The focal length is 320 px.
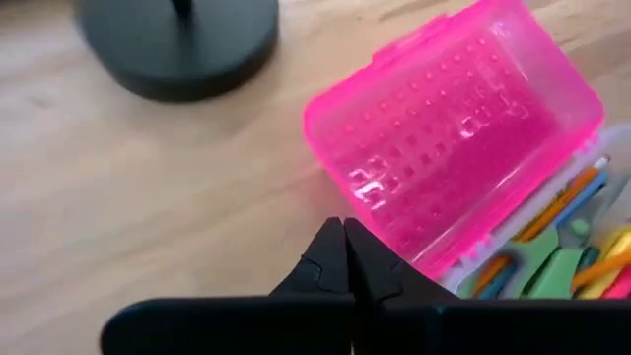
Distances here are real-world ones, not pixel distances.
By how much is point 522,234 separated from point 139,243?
0.909ft

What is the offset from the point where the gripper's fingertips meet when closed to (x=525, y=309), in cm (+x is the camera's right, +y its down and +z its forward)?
(1.3, -0.5, -7.5)

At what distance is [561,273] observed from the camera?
22.4 cm

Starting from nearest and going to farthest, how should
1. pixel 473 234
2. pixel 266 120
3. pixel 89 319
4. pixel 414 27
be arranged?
pixel 89 319 < pixel 473 234 < pixel 266 120 < pixel 414 27

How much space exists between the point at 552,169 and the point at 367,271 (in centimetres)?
26.2

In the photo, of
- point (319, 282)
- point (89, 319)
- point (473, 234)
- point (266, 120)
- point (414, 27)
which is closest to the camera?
point (319, 282)

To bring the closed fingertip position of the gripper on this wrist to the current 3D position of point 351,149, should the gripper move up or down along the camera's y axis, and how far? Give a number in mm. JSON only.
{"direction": "up", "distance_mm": 44}

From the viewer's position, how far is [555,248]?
0.759 feet

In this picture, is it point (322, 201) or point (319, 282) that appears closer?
point (319, 282)

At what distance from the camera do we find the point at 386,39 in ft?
0.997

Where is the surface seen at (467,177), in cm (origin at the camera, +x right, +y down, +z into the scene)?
(12.1, -0.2, 25.6)

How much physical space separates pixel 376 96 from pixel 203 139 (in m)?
0.148

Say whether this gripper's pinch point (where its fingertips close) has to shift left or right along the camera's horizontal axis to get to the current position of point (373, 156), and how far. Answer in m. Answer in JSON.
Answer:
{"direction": "right", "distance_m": 0.034}

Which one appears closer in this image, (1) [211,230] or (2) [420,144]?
(1) [211,230]

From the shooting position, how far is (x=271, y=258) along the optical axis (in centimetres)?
22.4

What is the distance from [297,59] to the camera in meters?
0.286

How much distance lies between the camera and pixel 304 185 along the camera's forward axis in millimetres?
245

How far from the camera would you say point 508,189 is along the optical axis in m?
0.253

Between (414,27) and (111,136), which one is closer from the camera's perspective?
(111,136)

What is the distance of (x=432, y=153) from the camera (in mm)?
262

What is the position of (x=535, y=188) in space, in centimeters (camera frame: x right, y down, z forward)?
(17.2, 0.7, 25.0)

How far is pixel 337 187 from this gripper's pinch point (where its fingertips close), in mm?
137

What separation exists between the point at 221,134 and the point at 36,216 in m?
0.137

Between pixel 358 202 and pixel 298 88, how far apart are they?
0.370ft

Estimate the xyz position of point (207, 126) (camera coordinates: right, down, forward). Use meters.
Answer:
(-0.088, -0.043, 0.255)

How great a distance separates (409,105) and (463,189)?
85 mm

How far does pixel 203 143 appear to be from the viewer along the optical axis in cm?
25.0
